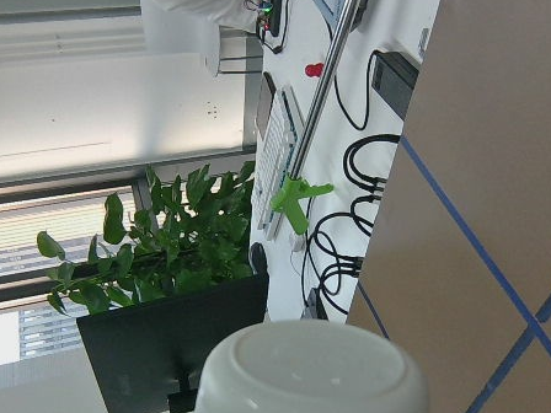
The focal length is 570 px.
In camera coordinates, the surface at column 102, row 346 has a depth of 0.948 m.
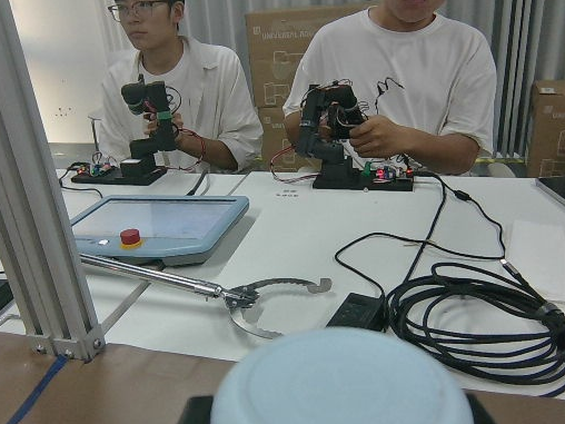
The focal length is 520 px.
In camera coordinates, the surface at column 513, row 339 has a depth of 0.547 m.
